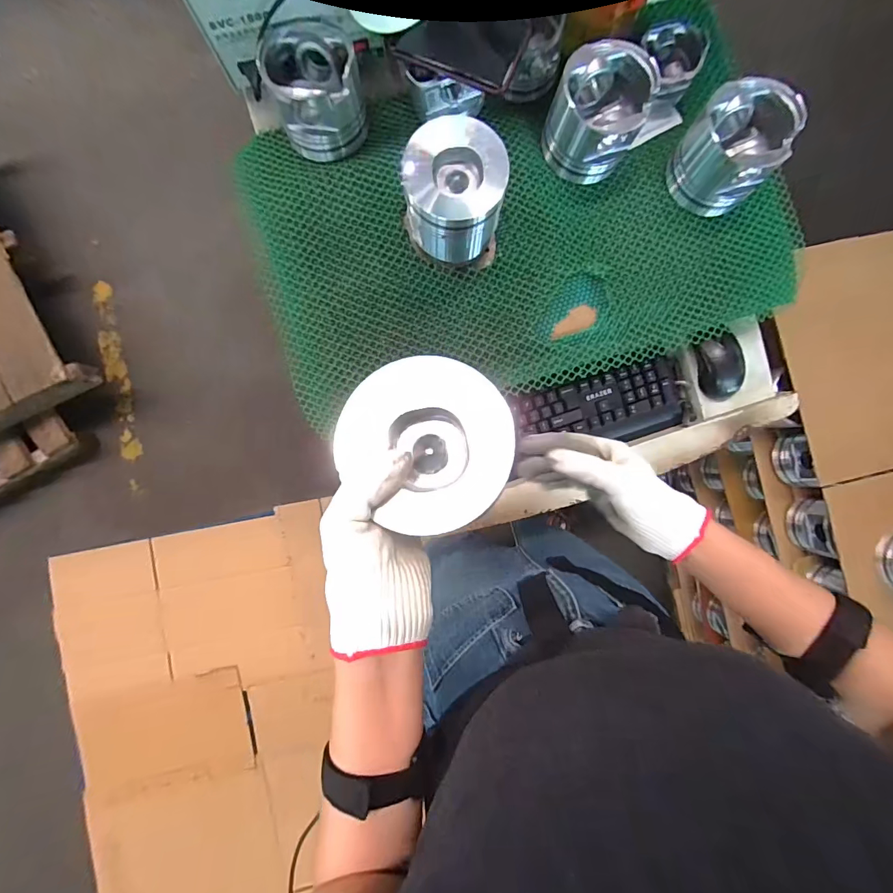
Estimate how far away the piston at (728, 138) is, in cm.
53.8
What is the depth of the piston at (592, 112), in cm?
54.2
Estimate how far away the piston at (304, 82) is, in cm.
55.5
